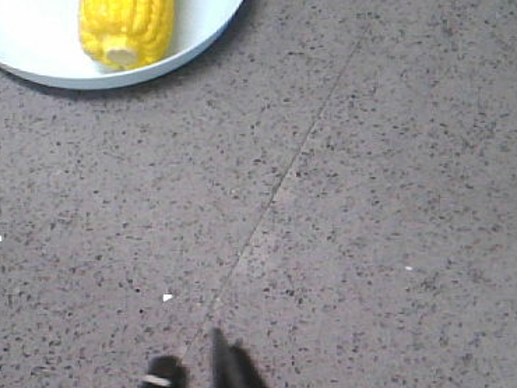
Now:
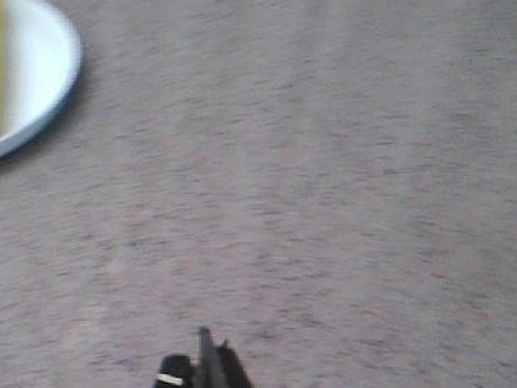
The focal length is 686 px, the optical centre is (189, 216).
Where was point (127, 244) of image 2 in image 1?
[298, 174]
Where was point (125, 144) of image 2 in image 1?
[298, 62]
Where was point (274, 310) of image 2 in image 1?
[438, 256]
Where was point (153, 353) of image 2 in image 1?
[317, 288]
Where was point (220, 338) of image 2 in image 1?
[383, 278]
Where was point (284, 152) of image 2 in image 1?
[462, 86]
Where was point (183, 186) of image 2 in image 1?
[355, 115]
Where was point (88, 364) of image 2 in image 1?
[259, 288]
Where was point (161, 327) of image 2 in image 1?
[327, 260]
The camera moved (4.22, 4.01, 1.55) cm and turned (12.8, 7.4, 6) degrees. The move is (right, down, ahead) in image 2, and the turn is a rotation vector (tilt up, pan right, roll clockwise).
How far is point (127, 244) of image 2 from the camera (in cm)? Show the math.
Same point in image 1: (298, 174)
Lens distortion: small
Corrected for the turn = (298, 174) rotated by (-12.8, -7.4, -6) degrees = (212, 321)
Parallax in x = 212 - 127 = 85 px
Pixels from centre = 212 - 189 = 23 px
Depth = (focal length * move right - pixels from centre * move ahead) / parallax = (686 * 4.22 - 23 * 1.55) / 85 = (2894.92 - 35.65) / 85 = 2859.27 / 85 = 33.6 cm
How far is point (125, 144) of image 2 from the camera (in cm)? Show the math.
Same point in image 1: (298, 62)
Lens distortion: small
Corrected for the turn = (298, 62) rotated by (-12.8, -7.4, -6) degrees = (199, 213)
Parallax in x = 199 - 125 = 74 px
Pixels from centre = 199 - 189 = 10 px
Depth = (focal length * move right - pixels from centre * move ahead) / parallax = (686 * 4.22 - 10 * 1.55) / 74 = (2894.92 - 15.5) / 74 = 2879.42 / 74 = 38.9 cm
